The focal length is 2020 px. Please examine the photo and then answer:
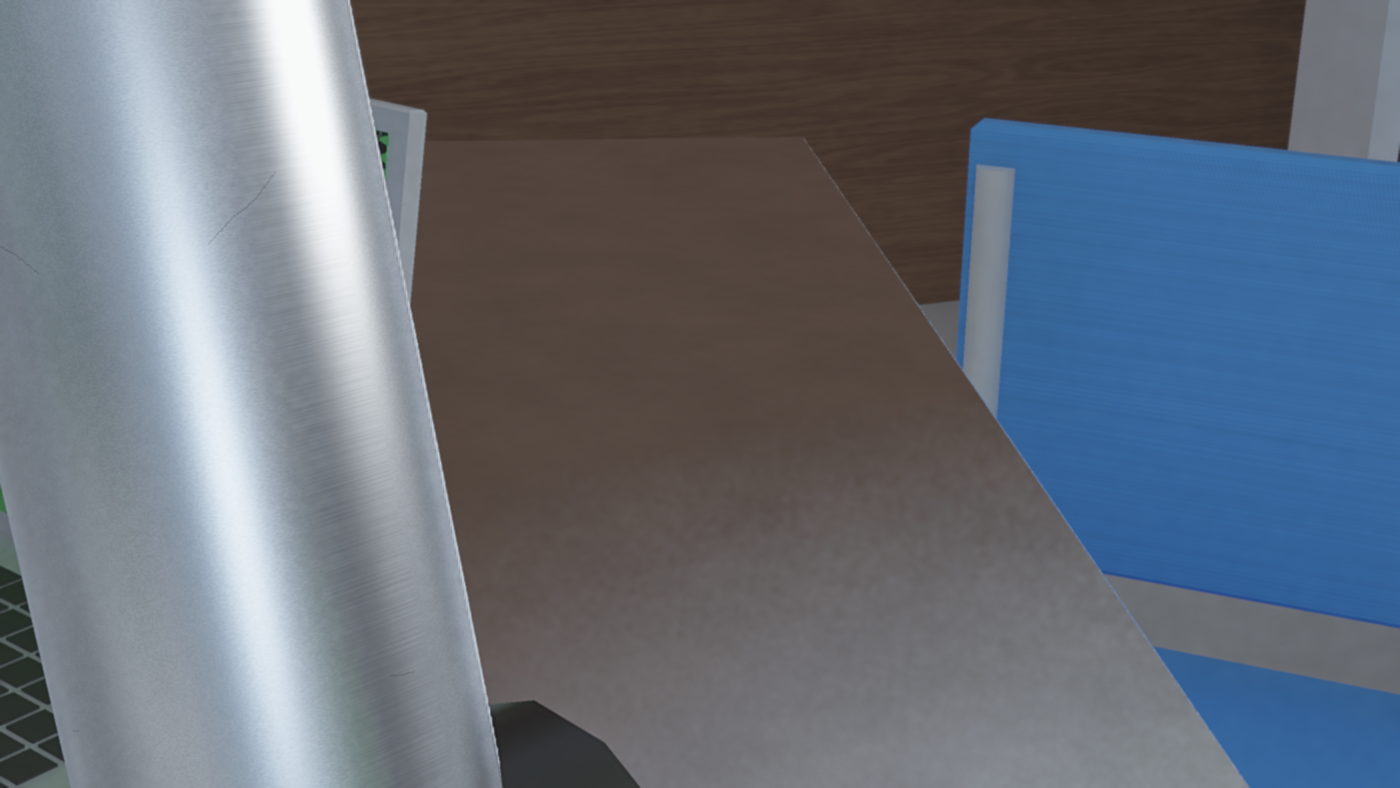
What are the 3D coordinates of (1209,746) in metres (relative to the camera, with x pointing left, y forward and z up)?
(-0.185, 0.732, -0.128)

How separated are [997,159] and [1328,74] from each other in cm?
156.3

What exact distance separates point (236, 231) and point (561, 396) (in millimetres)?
733

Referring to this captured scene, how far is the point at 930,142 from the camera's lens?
3652 millimetres

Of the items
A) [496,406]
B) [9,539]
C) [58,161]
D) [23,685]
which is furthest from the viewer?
[496,406]

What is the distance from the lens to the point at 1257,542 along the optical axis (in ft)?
4.777

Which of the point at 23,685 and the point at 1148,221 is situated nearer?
the point at 23,685

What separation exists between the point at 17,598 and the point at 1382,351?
0.942m

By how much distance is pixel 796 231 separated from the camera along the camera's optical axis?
4.413 ft

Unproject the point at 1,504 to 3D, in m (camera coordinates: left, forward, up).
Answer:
(0.296, 0.856, -0.047)

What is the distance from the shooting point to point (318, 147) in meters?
0.329

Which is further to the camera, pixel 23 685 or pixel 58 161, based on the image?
pixel 23 685

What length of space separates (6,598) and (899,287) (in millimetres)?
608

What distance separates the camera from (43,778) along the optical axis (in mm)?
676

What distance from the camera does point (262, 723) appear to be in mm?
327

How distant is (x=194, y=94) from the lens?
0.315 m

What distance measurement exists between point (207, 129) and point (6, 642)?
504 millimetres

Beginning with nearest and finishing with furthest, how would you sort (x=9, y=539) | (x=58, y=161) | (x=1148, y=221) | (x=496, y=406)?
(x=58, y=161) → (x=9, y=539) → (x=496, y=406) → (x=1148, y=221)

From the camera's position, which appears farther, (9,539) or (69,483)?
(9,539)

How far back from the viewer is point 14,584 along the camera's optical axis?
80.9 cm

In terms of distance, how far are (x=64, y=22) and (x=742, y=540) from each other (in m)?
0.604

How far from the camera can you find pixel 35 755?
688 mm

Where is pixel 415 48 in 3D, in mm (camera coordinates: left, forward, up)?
(455, 3230, 552)
